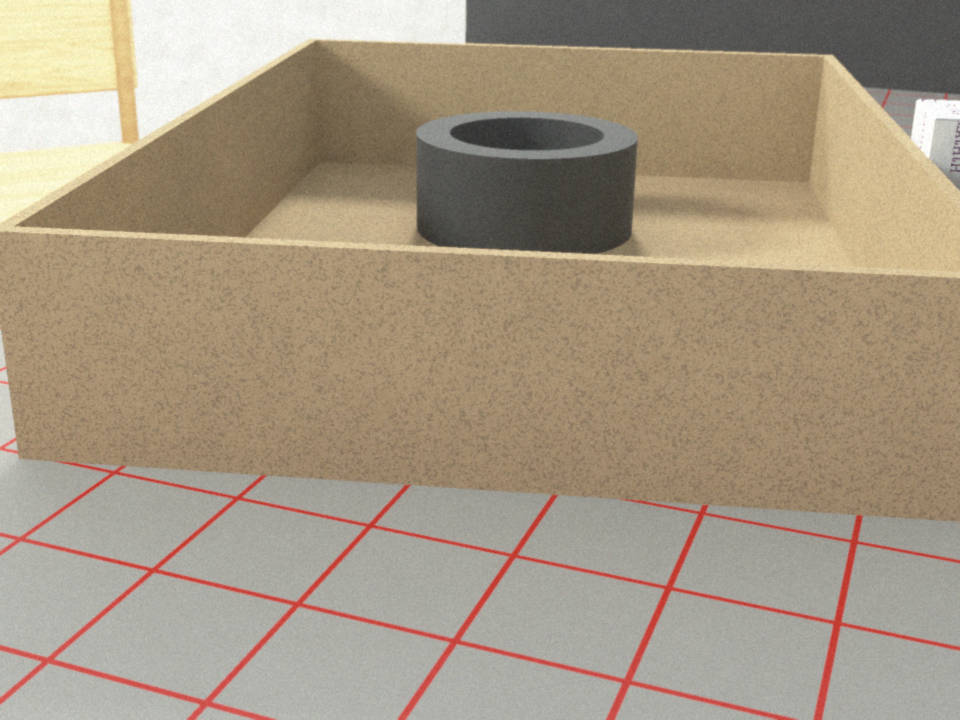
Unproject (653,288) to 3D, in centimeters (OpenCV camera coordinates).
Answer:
(4.9, -2.0, 35.7)

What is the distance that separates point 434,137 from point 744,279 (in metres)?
0.287

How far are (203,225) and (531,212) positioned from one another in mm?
147

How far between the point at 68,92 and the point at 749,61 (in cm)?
153.2

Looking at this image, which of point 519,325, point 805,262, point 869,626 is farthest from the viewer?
point 805,262

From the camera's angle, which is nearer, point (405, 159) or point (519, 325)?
point (519, 325)

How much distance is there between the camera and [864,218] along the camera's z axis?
0.568 metres

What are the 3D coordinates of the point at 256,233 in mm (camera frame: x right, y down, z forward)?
(-110, -62, 624)

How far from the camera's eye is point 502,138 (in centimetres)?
66.0

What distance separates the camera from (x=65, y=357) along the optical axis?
1.267 feet

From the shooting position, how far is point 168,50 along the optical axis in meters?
3.350

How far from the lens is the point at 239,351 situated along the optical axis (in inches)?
14.91

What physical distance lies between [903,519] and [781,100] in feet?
1.308

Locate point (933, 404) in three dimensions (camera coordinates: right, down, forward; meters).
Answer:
(0.129, 0.013, 0.360)

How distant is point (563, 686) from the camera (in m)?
0.298

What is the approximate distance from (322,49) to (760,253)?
0.292 metres

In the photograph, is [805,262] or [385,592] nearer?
[385,592]

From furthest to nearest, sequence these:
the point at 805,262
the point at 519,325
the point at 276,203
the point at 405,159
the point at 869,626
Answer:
the point at 405,159 → the point at 276,203 → the point at 805,262 → the point at 519,325 → the point at 869,626

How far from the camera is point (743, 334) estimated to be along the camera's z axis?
0.359 m

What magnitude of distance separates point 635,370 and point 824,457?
0.061 meters

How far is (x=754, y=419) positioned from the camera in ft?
1.208

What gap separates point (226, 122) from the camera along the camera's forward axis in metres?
0.577
